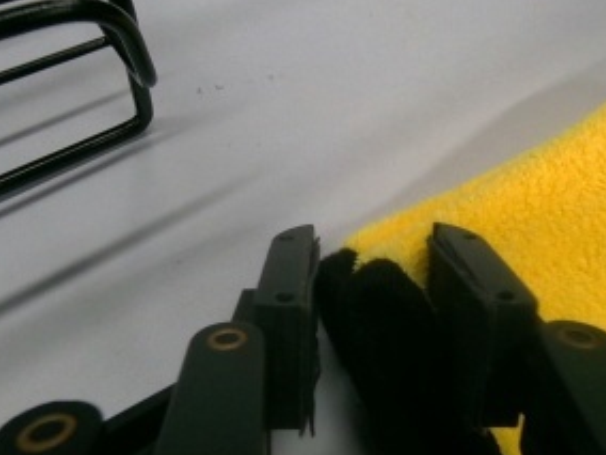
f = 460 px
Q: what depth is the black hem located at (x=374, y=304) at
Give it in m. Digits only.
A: 0.084
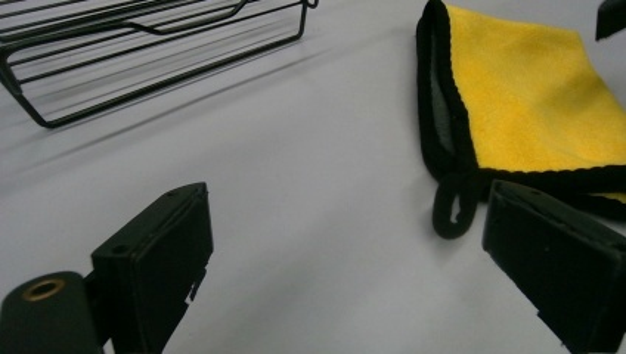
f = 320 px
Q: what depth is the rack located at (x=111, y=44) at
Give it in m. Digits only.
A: 0.246
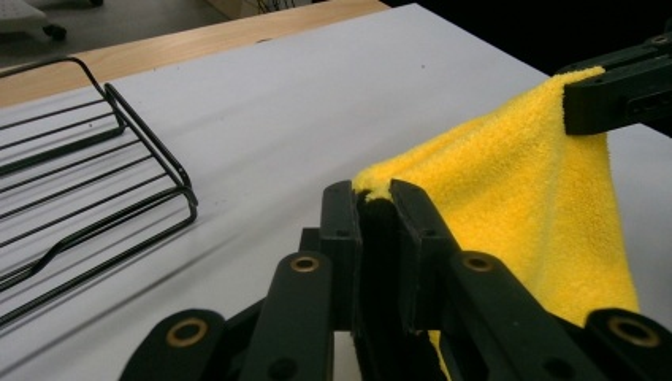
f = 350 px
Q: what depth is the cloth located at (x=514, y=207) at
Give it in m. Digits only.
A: 0.129
